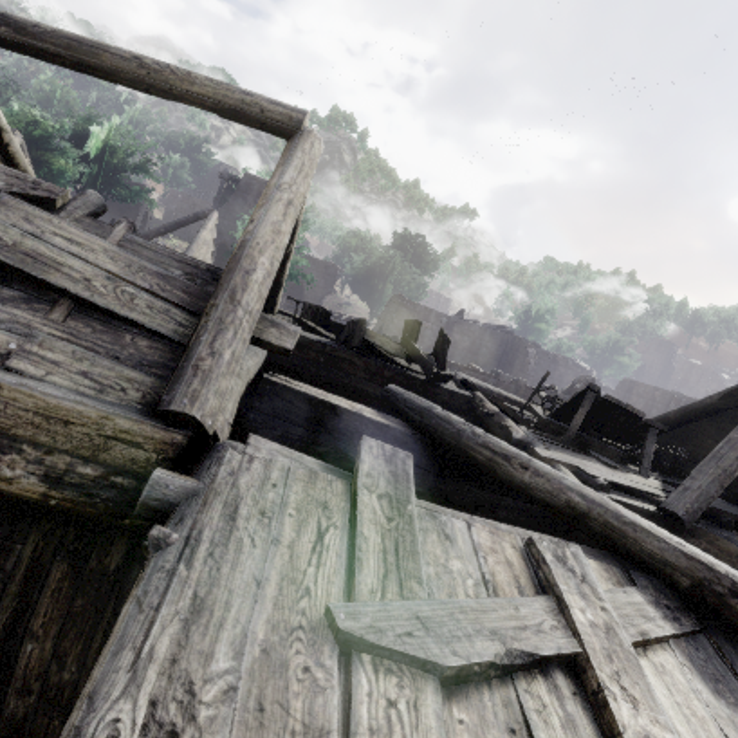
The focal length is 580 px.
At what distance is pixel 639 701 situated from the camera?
3337mm

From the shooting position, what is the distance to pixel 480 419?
10.9 metres

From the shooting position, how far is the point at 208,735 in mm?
2388

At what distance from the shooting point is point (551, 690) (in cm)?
327

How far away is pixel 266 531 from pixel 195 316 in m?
2.50

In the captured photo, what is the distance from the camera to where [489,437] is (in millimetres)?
6509

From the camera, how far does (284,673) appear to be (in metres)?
2.74

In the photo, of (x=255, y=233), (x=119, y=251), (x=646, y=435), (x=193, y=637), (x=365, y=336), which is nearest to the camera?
(x=193, y=637)

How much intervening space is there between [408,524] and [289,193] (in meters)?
4.19

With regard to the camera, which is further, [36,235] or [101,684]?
[36,235]

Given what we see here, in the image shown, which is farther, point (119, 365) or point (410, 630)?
point (119, 365)

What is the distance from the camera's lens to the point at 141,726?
233 centimetres

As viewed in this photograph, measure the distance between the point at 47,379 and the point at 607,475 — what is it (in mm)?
7098

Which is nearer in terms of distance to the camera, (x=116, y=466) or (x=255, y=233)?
(x=116, y=466)

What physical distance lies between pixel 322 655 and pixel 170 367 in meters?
2.84

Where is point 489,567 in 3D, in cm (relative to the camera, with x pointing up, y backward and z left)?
(-146, -418, -89)

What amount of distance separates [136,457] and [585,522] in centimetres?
402

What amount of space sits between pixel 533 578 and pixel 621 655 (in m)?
0.80

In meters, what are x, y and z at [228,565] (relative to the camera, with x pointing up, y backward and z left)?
(-1.11, -3.26, 0.79)

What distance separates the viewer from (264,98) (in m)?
7.76

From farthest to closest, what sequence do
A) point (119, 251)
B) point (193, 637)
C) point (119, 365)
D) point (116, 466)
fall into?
point (119, 251)
point (119, 365)
point (116, 466)
point (193, 637)

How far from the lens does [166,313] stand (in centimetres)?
524

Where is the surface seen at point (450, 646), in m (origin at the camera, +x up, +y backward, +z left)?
(-1.54, -3.15, -0.45)
